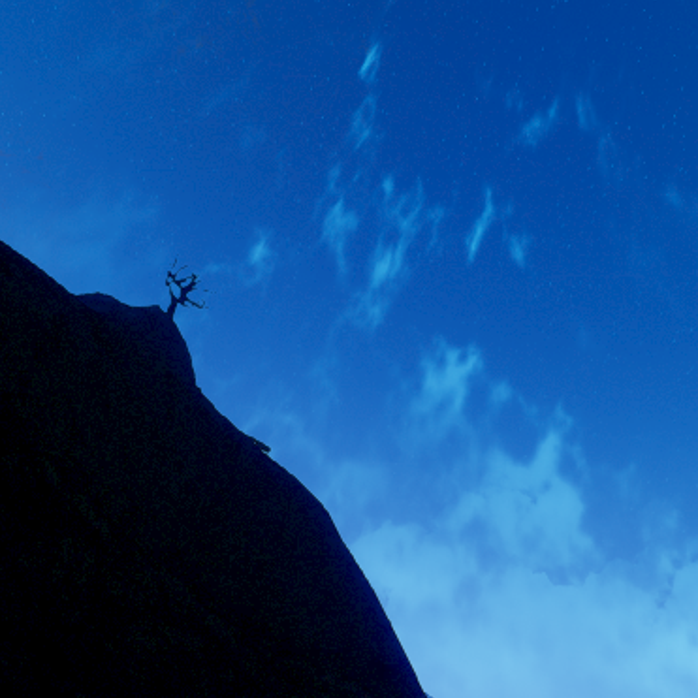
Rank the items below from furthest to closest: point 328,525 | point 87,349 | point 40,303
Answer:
point 328,525
point 87,349
point 40,303

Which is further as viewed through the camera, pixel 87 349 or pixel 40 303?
pixel 87 349

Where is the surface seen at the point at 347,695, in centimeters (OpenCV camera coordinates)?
(-5, 771, 1317)

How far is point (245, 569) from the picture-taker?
1624 cm

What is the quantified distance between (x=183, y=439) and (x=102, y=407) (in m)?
3.21

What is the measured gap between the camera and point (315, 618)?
16168mm

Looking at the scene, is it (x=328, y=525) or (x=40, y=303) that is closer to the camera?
(x=40, y=303)

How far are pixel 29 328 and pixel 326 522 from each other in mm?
11358

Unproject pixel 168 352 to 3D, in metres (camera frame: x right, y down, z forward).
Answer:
(-8.05, 0.19, 27.11)

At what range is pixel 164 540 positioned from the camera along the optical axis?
14206mm

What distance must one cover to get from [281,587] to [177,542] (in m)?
3.29

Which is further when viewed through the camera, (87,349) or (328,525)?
(328,525)

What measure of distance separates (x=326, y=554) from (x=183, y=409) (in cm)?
627

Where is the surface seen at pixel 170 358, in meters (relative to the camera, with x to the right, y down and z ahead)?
(-7.89, 0.44, 26.85)

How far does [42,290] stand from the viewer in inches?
512

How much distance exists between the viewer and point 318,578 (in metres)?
17.5

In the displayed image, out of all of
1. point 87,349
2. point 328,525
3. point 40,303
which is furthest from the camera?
point 328,525

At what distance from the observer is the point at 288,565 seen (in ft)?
56.4

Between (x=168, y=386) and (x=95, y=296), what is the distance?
16.4 metres

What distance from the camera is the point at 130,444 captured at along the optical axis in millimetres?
14514

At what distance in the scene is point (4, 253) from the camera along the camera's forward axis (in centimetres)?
1221

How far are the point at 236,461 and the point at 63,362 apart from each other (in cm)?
747

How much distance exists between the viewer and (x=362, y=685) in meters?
14.8
